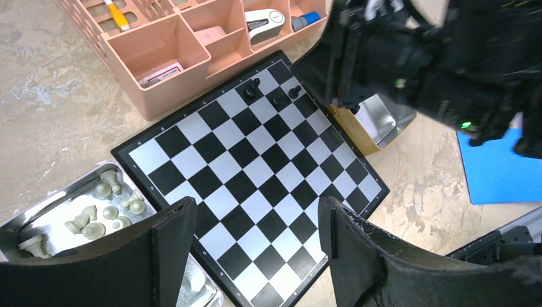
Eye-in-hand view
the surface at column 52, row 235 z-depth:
0.28 meters
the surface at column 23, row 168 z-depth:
0.29 meters
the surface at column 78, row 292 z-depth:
0.06 meters
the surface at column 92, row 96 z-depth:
0.33 meters
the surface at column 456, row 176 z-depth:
0.52 meters
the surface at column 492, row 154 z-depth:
0.57 meters
